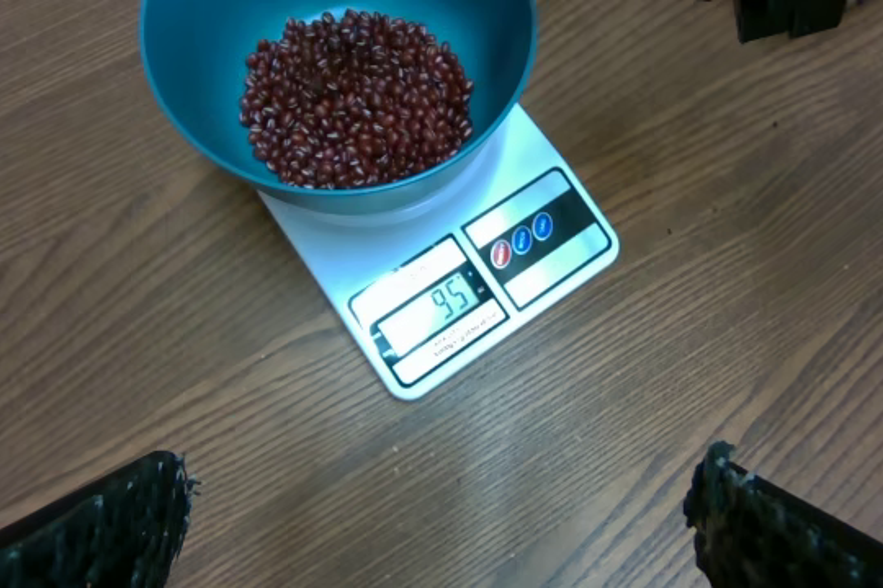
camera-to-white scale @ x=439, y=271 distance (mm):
283
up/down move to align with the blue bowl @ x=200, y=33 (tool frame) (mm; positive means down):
-74
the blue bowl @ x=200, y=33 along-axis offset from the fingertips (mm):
205
